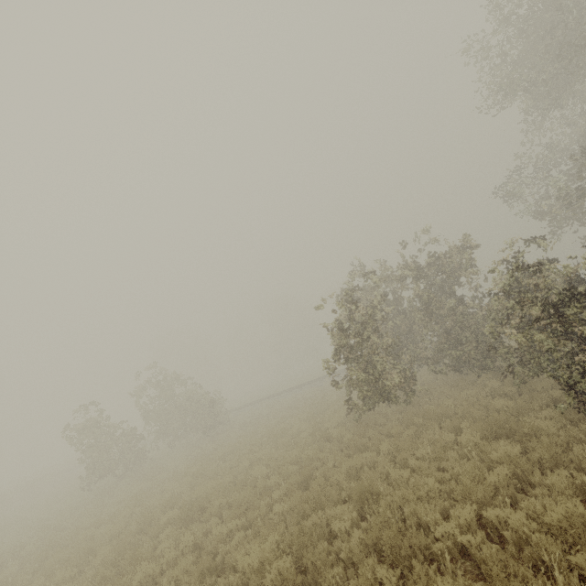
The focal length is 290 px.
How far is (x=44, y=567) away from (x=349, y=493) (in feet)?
38.1

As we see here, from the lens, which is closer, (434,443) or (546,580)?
(546,580)

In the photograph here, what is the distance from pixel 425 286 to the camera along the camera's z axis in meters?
14.9

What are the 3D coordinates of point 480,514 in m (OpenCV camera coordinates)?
(3.69, 4.36, 5.77)

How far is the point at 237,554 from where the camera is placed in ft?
20.3

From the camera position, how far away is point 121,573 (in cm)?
805

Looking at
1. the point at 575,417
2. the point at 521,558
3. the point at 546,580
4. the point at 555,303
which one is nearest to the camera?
the point at 546,580

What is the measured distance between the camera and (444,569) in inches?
185

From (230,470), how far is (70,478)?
2723cm

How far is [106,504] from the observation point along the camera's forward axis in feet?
48.1

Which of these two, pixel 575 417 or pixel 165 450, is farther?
pixel 165 450

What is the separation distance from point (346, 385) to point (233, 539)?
20.7 ft

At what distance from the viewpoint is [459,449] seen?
8.12 m

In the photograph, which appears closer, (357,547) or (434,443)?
(357,547)

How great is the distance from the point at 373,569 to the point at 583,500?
3.94m

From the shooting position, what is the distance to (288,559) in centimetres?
566

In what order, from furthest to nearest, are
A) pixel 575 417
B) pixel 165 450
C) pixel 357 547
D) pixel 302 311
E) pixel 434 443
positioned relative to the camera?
pixel 302 311 → pixel 165 450 → pixel 434 443 → pixel 575 417 → pixel 357 547

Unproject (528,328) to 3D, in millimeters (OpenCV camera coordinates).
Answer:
(5328, 797, 6621)

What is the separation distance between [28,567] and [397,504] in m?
14.3

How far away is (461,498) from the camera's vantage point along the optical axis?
231 inches
